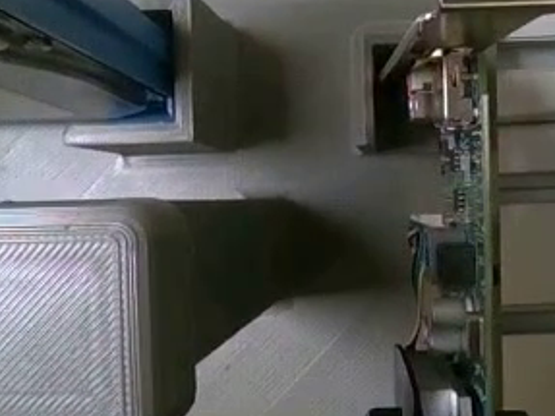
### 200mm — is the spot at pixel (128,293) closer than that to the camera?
Yes

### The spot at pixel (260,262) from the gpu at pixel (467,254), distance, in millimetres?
63mm

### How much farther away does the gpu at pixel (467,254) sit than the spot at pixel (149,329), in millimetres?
60mm

